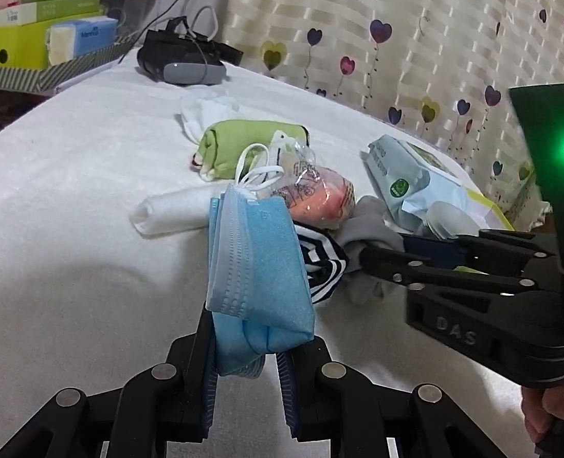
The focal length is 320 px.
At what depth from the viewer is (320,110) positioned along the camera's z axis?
0.549 m

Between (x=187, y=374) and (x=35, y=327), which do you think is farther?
(x=35, y=327)

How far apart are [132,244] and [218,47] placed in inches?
16.98

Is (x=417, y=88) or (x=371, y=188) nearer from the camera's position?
(x=371, y=188)

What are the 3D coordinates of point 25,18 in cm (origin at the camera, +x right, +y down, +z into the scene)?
(-37.2, -32.4, 27.5)

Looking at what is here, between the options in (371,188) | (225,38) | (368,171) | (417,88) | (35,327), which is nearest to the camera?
(35,327)

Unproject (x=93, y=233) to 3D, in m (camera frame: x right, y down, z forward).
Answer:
(-0.127, 0.003, 0.187)

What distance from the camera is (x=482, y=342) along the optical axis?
9.7 centimetres

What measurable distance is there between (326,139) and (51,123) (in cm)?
36.4

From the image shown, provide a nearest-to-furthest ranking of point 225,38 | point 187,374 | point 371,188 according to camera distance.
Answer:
point 187,374 → point 371,188 → point 225,38

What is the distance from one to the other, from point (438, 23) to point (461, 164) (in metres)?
0.488

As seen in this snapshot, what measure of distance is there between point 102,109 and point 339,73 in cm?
62.6

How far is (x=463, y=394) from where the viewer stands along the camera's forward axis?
191 millimetres

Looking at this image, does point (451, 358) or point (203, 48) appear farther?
point (203, 48)

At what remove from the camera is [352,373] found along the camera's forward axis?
79 mm

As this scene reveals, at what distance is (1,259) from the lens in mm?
141

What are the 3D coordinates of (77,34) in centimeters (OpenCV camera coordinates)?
(-31.2, -31.1, 35.2)

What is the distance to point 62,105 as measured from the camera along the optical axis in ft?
0.973

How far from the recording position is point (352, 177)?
0.382m

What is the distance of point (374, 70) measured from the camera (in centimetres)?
76.5

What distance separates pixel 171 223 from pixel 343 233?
114mm

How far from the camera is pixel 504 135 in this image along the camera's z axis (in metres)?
0.815

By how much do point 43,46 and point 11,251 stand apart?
1.418 ft
